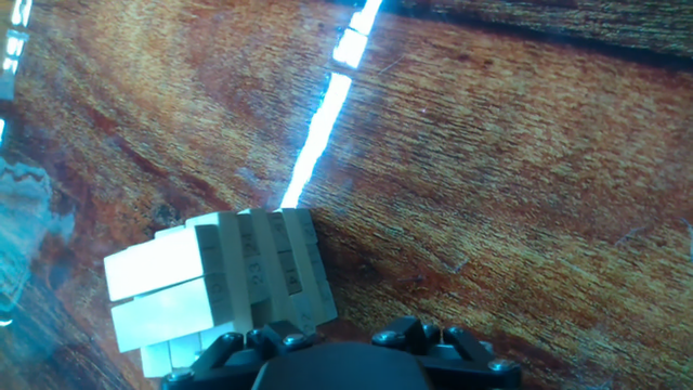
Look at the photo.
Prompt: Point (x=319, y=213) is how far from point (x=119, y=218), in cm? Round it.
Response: 22 cm.

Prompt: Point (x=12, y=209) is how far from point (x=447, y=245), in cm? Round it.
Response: 50 cm.

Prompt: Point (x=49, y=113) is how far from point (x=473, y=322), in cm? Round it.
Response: 47 cm.

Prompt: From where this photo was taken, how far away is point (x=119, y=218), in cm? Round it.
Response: 44 cm.

